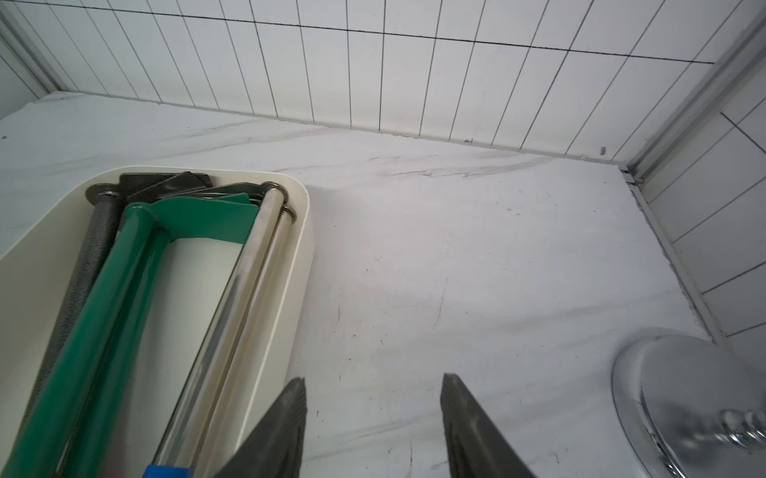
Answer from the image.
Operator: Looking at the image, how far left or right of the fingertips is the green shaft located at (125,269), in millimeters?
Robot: For the green shaft located at (125,269): 237 millimeters to the left.
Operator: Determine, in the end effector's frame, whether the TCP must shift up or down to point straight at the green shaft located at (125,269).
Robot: In gripper coordinates, the vertical direction toward the green shaft located at (125,269) is down.
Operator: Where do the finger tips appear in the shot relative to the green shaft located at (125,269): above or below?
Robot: In the shot, the finger tips are below the green shaft located at (125,269).
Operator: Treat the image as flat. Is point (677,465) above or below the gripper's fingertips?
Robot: Point (677,465) appears below the gripper's fingertips in the image.
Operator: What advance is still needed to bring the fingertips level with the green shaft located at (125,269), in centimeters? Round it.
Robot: It's 15 centimeters.
